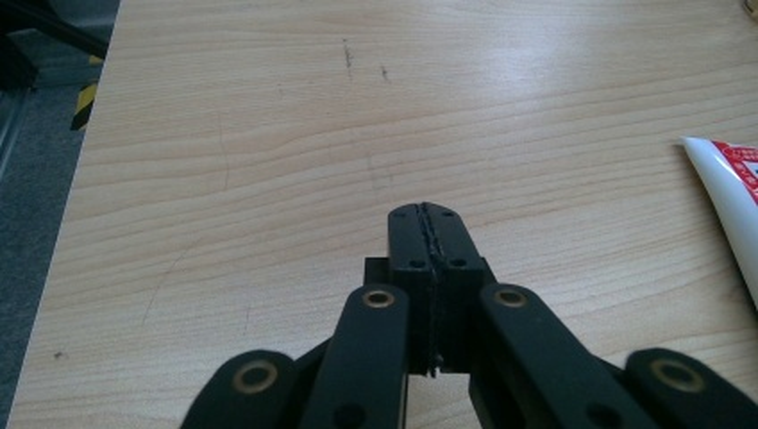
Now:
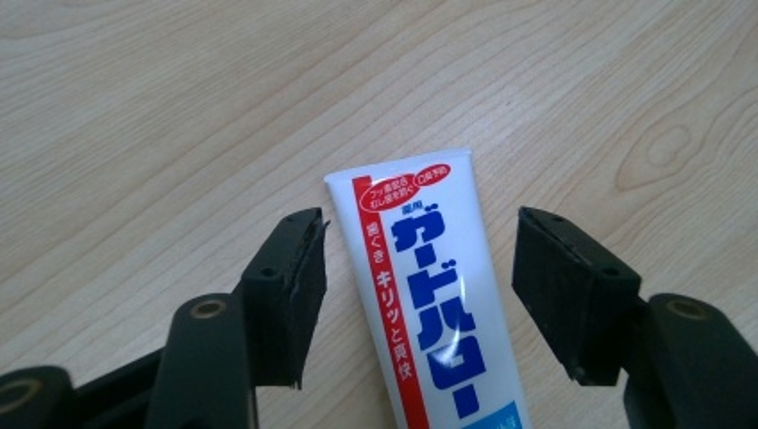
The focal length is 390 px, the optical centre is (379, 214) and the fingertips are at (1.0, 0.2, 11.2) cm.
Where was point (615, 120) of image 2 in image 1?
out of view
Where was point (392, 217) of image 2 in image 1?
[754, 166]
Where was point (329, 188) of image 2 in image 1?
[687, 143]
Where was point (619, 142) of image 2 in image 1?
out of view
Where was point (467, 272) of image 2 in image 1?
out of view
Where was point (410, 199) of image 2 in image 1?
out of view
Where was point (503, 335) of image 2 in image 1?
out of view
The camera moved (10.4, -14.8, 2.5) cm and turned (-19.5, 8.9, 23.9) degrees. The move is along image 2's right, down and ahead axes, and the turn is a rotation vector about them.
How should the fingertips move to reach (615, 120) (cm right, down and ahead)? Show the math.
Same point in image 1: out of view, so can't triangulate
Depth by eye ≈ 17.3 cm
Right of the camera = (x - centre x) × depth / focal length = (615 - 379) × 17.3 / 390 = 10.5 cm
Down from the camera = (y - centre y) × depth / focal length = (120 - 214) × 17.3 / 390 = -4.2 cm
From the fingertips = (right, down, depth) - fingertips = (10.5, -4.2, 17.3) - (1.0, 0.2, 11.2) = (9.5, -4.4, 6.1) cm
Between the fingers? no
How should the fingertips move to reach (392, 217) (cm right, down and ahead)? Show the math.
Same point in image 1: (754, 166)
Lens distortion: small
With the camera's turn undone = (754, 166) rotated by (19.5, -8.9, -23.9) degrees = (625, -111)
Parallax in y = -111 - 217 = -328 px
Pixels from centre = -111 - 214 = -325 px
Depth = (focal length × move down - pixels from centre × move ahead) / parallax = (390 × (-14.8) - (-325) × 2.5) / (-328) = (-5772 - (-812.5)) / (-328) = -4959.5 / (-328) = 15.1 cm
Right of the camera = (x - centre x) × depth / focal length = (392 - 379) × 15.1 / 390 = 0.5 cm
Down from the camera = (y - centre y) × depth / focal length = (217 - 214) × 15.1 / 390 = 0.1 cm
From the fingertips = (right, down, depth) - fingertips = (0.5, 0.1, 15.1) - (1.0, 0.2, 11.2) = (-0.5, -0.1, 3.9) cm
Between the fingers? no
